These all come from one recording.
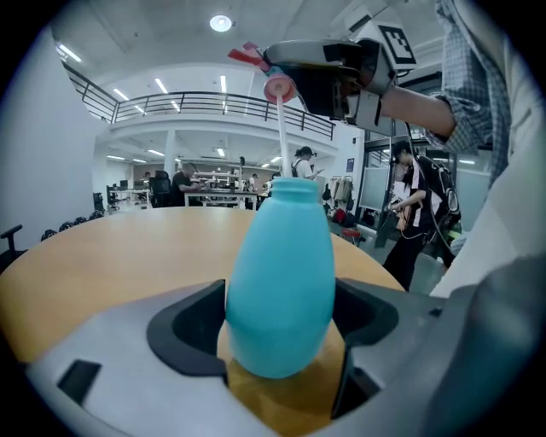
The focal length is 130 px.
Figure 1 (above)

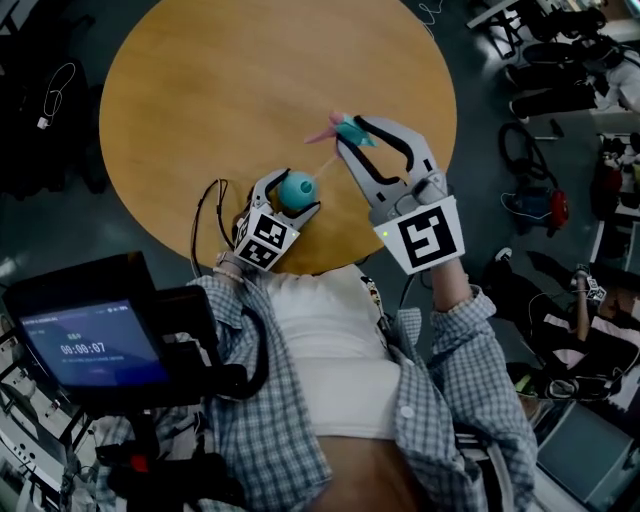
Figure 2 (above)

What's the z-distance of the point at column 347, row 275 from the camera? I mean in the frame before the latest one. approx. 20.3 cm
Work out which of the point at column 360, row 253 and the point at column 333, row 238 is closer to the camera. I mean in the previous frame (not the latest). the point at column 360, row 253
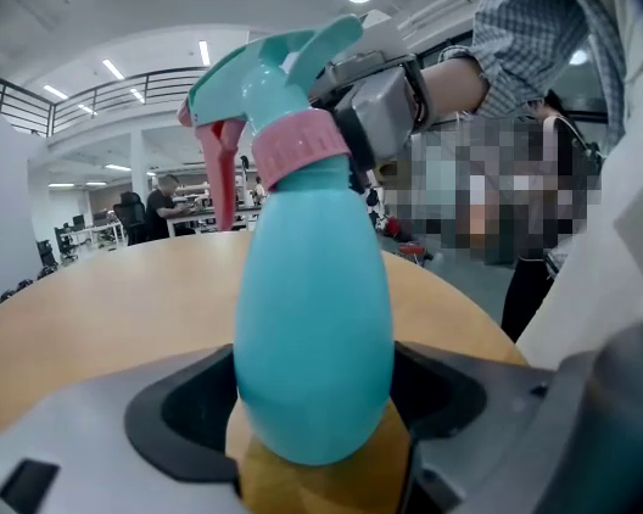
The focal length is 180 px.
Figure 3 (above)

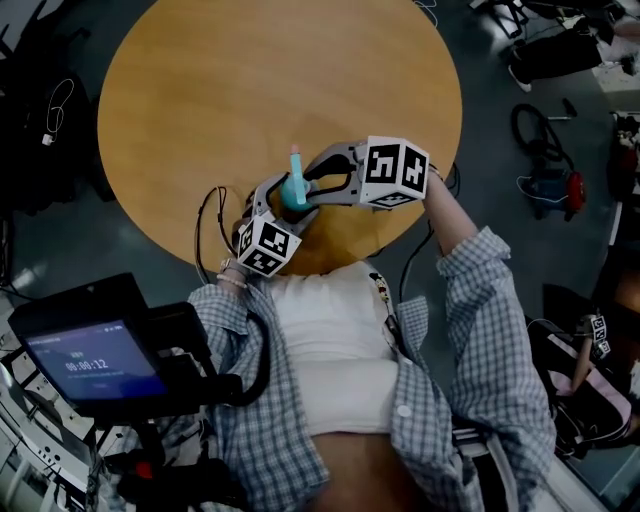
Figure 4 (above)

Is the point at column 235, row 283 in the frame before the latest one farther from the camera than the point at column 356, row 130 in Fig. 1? no
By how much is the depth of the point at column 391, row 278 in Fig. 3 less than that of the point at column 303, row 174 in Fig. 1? 136.9 cm
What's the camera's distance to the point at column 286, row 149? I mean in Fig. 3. approx. 5.4 cm
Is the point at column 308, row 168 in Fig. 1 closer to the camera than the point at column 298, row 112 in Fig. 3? no
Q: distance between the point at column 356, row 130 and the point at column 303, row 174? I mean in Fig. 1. approx. 307.1 cm
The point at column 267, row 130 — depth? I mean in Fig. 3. approx. 5.5 cm
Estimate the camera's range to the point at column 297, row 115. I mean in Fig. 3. approx. 5.3 cm
